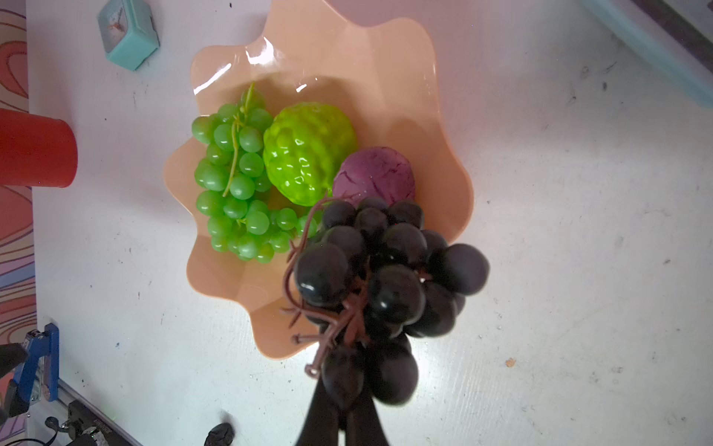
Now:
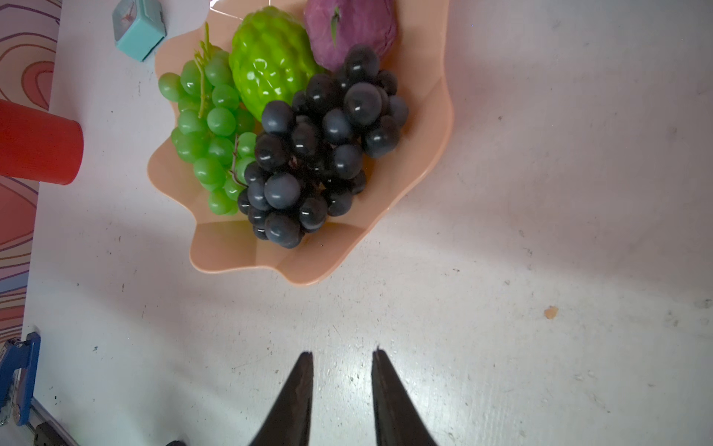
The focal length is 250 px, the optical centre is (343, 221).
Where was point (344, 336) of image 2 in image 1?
hidden
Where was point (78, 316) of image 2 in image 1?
[95, 315]
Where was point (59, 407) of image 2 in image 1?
[87, 389]
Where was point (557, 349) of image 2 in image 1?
[511, 389]
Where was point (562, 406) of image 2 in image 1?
[510, 427]
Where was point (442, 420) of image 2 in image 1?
[422, 428]
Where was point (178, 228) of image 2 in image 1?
[190, 249]
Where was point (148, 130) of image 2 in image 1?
[149, 147]
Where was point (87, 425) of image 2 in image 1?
[118, 406]
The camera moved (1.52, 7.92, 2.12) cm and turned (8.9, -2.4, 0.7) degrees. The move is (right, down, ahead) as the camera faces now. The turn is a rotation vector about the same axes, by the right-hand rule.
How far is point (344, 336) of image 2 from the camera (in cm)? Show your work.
In image 1: hidden, so can't triangulate
Estimated depth ≈ 20.5 cm
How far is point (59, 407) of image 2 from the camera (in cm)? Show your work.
In image 1: (87, 389)
Lens distortion: small, but non-square pixels can throw off triangulation
Estimated depth ≈ 40.1 cm
